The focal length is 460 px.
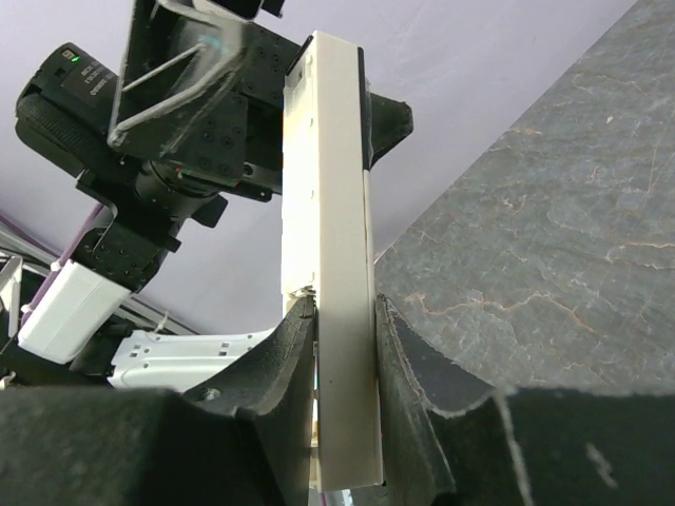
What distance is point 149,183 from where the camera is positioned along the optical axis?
0.297 m

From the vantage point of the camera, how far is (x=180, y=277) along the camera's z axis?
29.60 inches

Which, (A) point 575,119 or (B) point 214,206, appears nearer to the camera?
(B) point 214,206

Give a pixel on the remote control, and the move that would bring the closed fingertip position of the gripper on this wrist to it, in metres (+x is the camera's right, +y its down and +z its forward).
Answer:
(333,253), offset (-0.004, -0.017, -0.007)

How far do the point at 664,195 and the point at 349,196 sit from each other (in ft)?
1.342

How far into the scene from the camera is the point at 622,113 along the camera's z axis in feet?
1.697

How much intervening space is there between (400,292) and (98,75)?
0.460m

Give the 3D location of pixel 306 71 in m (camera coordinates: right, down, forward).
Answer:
(-0.011, -0.066, 0.166)

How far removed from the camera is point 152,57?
0.205m

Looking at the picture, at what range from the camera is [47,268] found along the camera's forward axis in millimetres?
687

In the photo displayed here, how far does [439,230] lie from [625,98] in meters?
0.278

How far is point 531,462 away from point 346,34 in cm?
66.6

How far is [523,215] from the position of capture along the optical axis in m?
0.543

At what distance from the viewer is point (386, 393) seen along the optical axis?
0.385 ft

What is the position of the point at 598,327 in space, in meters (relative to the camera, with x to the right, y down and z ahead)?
(0.232, 0.066, 0.396)

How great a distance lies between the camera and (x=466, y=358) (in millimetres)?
486

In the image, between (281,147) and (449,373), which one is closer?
(449,373)

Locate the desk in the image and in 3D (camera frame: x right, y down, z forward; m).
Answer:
(592, 211), at (0.269, -0.044, 0.471)

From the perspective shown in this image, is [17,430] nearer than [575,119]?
Yes
